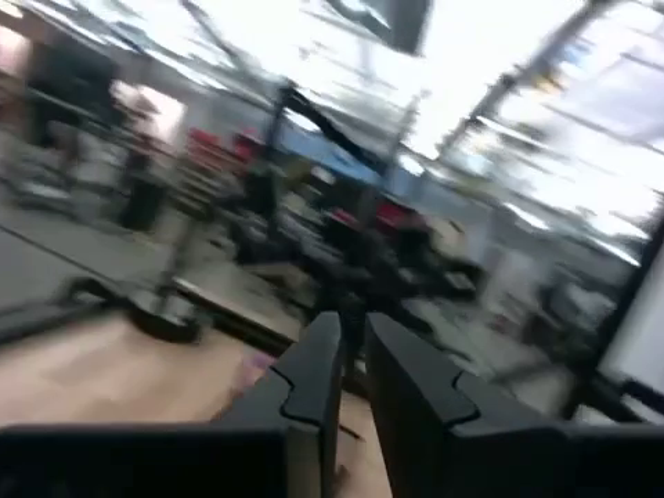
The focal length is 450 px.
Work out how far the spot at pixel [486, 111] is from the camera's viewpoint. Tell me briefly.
About 2.96 m from the camera.
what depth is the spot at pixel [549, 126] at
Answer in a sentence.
It's 2.90 m away.
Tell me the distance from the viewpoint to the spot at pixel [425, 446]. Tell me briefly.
0.07 m from the camera.
